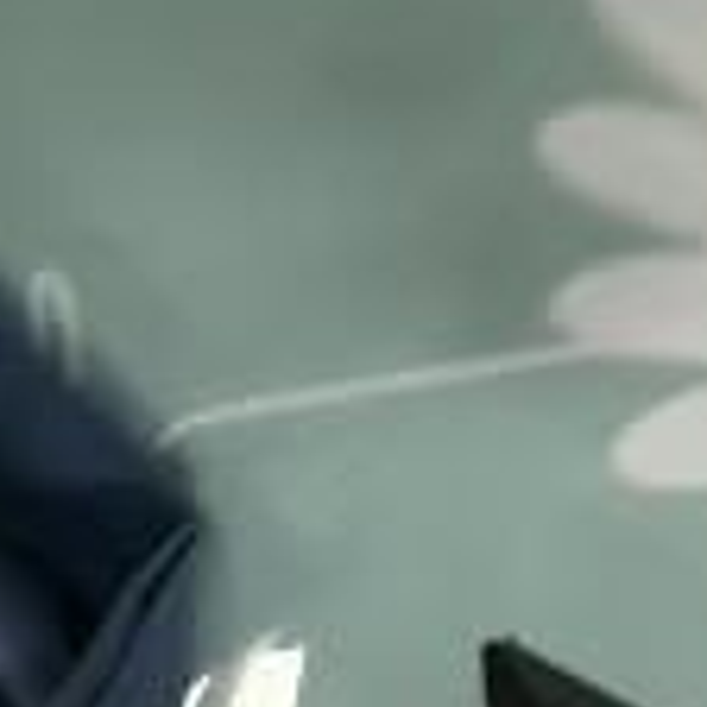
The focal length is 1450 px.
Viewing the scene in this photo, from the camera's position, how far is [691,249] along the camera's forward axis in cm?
18.8

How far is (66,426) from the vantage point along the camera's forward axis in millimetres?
231

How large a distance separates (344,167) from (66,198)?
0.147ft

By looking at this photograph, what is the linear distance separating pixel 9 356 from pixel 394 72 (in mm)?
81

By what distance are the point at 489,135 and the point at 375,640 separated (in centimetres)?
8.6

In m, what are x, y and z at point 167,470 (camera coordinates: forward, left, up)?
(0.231, 0.030, -0.019)

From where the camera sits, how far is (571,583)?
0.215 meters

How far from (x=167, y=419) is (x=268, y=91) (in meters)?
0.057

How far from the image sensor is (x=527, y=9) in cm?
18.2

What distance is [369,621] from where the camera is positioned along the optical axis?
0.230m

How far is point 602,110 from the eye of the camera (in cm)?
18.4

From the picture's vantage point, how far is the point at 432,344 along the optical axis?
0.205 metres

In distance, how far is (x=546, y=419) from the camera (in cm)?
20.5

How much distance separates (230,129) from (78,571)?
80 millimetres

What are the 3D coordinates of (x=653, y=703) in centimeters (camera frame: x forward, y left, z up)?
(21.9, -4.4, -5.2)

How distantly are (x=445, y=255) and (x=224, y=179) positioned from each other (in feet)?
0.109

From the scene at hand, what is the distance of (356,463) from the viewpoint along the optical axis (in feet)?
0.715

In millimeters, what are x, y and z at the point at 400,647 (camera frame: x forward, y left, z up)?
(230, -7, -47)
